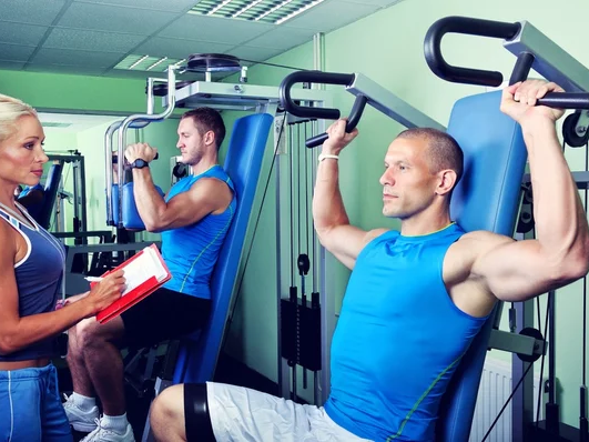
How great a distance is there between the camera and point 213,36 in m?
3.52

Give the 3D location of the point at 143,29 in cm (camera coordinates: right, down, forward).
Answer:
(-80, -102, 338)

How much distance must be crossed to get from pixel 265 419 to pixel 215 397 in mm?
138

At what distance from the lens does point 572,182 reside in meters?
1.15

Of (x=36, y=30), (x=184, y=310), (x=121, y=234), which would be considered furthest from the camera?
(x=121, y=234)

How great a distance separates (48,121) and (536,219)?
7.43 m

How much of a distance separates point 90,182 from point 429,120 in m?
7.53

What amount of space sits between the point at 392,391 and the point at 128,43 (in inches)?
116

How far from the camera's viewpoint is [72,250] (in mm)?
3623

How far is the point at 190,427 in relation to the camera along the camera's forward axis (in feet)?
5.14

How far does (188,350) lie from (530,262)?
5.30 feet

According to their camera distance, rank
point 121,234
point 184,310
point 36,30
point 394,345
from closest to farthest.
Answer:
1. point 394,345
2. point 184,310
3. point 36,30
4. point 121,234

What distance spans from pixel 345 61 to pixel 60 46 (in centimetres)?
173

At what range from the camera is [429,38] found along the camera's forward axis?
3.77 ft

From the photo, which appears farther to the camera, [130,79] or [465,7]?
[130,79]

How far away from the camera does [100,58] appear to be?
411 centimetres

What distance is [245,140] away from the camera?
2.51m

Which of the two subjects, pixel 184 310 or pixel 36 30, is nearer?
pixel 184 310

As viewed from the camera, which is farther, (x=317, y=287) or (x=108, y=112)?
(x=108, y=112)

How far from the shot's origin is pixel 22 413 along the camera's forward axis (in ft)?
4.22

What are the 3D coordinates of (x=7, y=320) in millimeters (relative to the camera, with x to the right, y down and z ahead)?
(-574, 198, 1265)

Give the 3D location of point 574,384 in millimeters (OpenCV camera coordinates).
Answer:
(955, 559, 2174)

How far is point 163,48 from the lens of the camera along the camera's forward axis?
383 centimetres
